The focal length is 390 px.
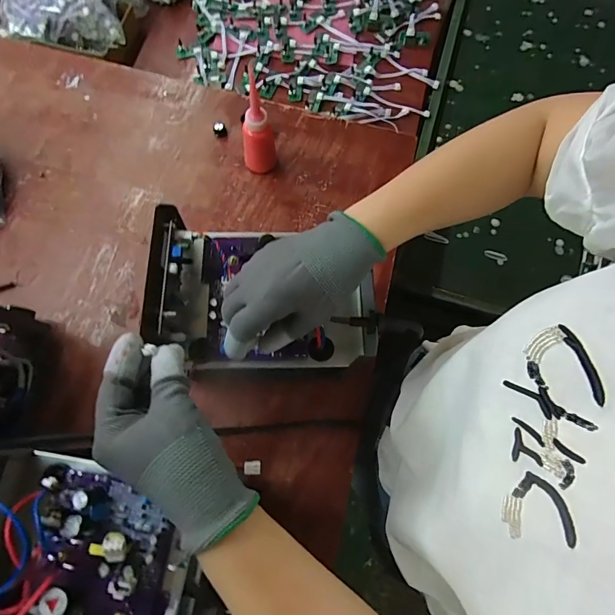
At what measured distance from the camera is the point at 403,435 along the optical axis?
367 mm

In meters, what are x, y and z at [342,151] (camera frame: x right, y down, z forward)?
(0.056, -0.248, 0.617)

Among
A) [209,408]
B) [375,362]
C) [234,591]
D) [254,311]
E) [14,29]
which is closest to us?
[234,591]

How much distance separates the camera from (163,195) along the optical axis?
582 millimetres

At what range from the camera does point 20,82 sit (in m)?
0.627

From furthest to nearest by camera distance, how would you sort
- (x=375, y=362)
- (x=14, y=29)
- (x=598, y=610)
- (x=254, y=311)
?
(x=14, y=29) → (x=375, y=362) → (x=254, y=311) → (x=598, y=610)

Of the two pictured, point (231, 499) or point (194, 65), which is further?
point (194, 65)

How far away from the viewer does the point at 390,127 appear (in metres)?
0.733

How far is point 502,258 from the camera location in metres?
0.699

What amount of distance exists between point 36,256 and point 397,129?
2.098 feet

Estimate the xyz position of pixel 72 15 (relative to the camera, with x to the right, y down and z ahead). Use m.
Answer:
(-0.416, -0.518, 0.686)

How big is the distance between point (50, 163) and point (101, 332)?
0.944 ft

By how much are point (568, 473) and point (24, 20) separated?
39.39 inches

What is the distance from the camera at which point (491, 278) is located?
717mm

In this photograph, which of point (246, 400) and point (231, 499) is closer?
point (231, 499)

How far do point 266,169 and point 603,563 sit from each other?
571mm

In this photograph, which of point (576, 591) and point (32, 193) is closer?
point (576, 591)

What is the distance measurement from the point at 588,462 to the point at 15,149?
79.1 cm

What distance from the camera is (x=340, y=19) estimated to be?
0.791m

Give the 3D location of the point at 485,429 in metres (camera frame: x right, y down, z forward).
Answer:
(0.113, 0.078, 0.246)

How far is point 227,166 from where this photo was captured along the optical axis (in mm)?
604

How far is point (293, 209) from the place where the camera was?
59.0cm

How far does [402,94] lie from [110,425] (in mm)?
776
